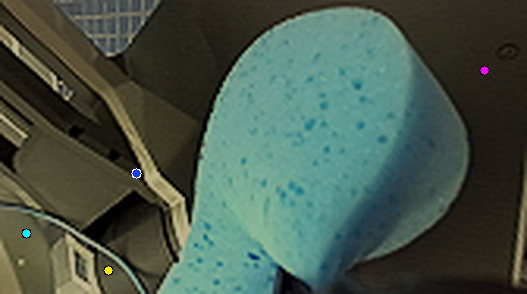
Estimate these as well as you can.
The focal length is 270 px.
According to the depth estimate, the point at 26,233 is 50.3 cm from the camera.
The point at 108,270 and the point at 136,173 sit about 11.5 cm from each other.
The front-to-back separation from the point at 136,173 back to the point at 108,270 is 5.1 cm.
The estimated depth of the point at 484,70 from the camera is 16.3 cm.
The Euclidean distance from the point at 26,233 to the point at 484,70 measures 68.7 cm.
